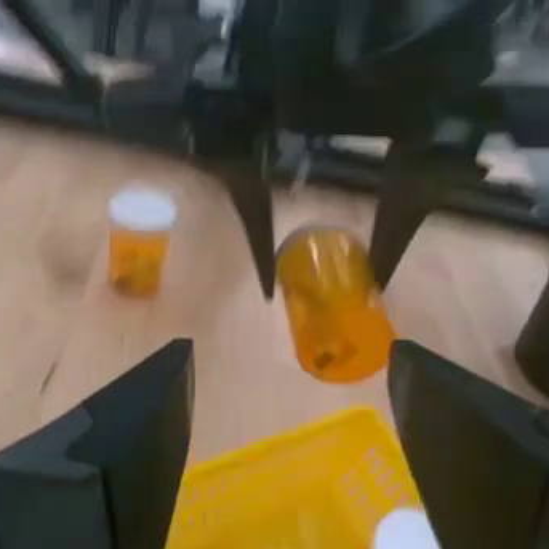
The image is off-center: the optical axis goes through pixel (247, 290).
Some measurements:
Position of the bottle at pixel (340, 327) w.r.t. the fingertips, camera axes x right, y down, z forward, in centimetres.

2.7, -0.3, 9.6

